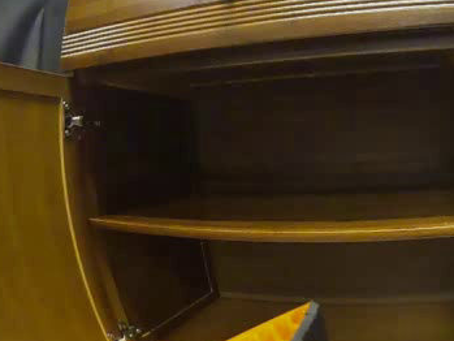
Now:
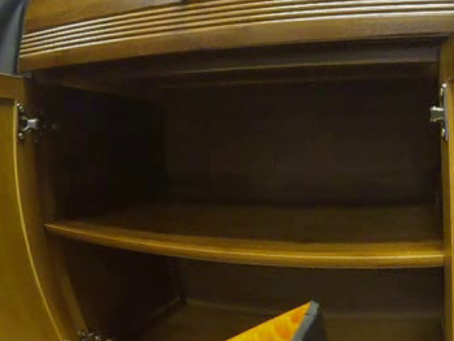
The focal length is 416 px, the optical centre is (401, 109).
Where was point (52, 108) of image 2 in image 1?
[94, 106]
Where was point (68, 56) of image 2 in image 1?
[111, 55]
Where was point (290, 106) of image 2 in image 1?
[320, 99]
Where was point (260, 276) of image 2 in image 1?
[294, 265]
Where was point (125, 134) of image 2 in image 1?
[161, 131]
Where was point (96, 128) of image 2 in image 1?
[134, 125]
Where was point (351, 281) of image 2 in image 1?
[383, 266]
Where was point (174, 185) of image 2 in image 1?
[208, 179]
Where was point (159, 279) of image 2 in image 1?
[195, 271]
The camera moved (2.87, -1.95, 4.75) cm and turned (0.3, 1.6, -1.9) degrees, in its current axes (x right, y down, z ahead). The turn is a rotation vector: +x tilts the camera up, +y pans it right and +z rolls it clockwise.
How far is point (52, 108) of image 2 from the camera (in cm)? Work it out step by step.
In image 1: (94, 106)
Lens distortion: too large to triangulate
Estimated depth ≈ 47.7 cm
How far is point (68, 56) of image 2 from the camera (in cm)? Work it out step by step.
In image 1: (111, 55)
Lens distortion: too large to triangulate
Estimated depth ≈ 39.7 cm
